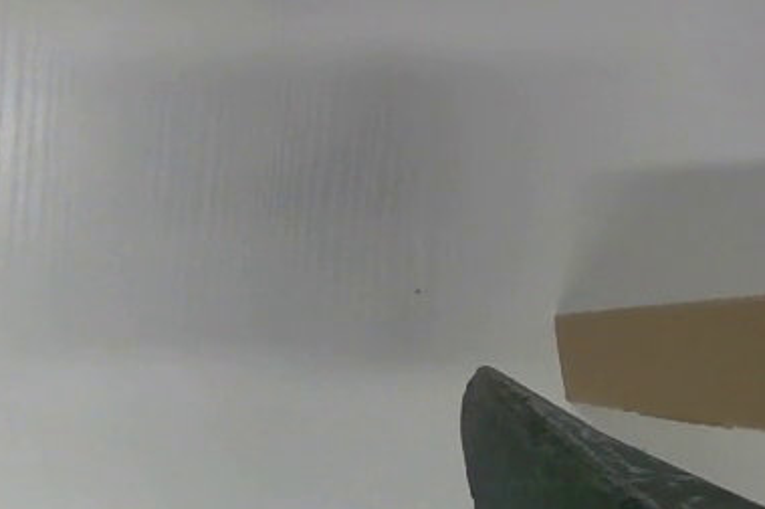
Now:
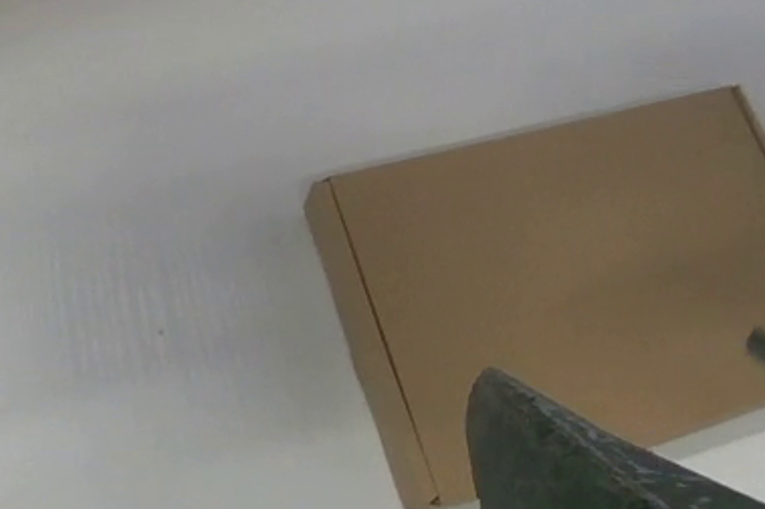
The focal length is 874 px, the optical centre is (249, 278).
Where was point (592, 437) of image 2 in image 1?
on the gripper
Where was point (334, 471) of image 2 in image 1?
hidden
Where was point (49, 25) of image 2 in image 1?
out of view
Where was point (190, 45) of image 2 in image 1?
out of view
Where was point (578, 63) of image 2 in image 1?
out of view
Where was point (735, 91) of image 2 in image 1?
out of view
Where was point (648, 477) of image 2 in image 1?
on the gripper
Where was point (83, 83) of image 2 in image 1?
out of view
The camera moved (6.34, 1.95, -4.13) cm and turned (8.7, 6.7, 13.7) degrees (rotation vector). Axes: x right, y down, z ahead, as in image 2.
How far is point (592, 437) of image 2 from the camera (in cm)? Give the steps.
Match in image 1: it moves with the camera, so can't triangulate
Depth ≈ 10.8 cm
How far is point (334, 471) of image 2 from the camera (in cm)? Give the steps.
Match in image 1: hidden, so can't triangulate
Depth ≈ 34.0 cm
